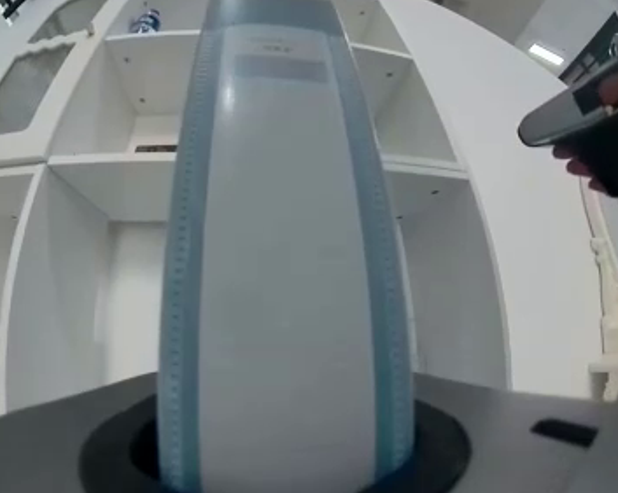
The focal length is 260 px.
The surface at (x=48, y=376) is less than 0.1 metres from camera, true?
Nope
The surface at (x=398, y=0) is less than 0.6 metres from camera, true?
Nope
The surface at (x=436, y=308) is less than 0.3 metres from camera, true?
Nope
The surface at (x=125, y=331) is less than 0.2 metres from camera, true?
Nope
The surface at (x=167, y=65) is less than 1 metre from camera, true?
Yep
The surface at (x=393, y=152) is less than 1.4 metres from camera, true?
Yep
